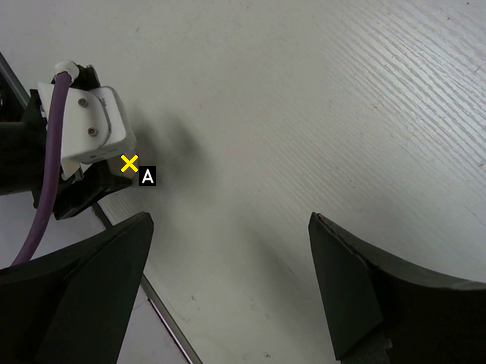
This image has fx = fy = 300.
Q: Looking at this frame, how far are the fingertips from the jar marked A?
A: 22.7cm
